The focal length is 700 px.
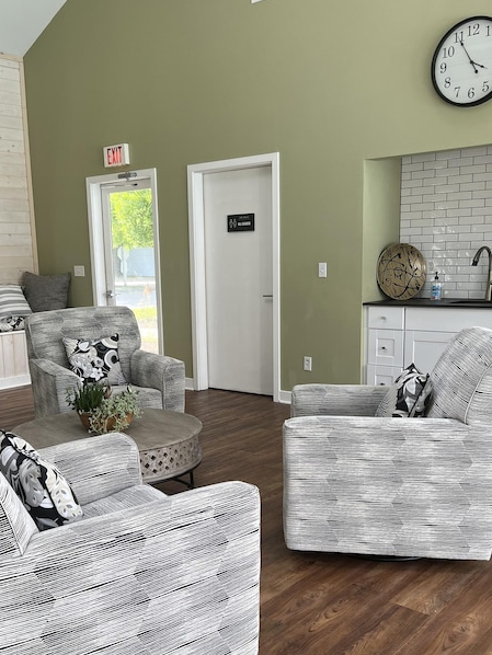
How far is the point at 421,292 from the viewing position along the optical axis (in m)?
5.64

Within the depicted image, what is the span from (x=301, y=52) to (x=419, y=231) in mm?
1656

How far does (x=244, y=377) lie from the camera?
20.8ft

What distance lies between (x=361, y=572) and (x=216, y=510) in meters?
1.20

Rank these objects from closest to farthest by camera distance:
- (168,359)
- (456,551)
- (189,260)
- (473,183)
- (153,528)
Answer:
(153,528)
(456,551)
(168,359)
(473,183)
(189,260)

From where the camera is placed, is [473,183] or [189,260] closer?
[473,183]

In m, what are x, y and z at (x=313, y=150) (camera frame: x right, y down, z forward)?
(0.52, -1.36, 5.54)

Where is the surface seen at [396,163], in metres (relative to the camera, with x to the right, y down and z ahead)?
(1.18, -1.28, 5.66)

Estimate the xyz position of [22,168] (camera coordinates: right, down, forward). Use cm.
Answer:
(-245, -174, 767)

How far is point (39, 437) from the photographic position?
130 inches

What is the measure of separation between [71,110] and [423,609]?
620cm

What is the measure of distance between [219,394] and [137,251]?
1747 mm

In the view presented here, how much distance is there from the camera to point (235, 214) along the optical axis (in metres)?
6.21

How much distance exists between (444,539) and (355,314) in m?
2.81

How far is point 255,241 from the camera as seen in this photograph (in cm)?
612

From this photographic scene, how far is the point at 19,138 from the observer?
25.0 feet

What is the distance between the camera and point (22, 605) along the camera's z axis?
156 centimetres

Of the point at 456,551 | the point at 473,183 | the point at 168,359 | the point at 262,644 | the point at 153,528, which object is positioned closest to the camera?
the point at 153,528

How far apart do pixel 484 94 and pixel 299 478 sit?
10.3ft

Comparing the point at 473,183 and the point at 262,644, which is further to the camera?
the point at 473,183

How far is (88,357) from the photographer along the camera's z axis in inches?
177

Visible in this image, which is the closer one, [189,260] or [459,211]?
[459,211]

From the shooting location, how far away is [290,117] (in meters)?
5.64
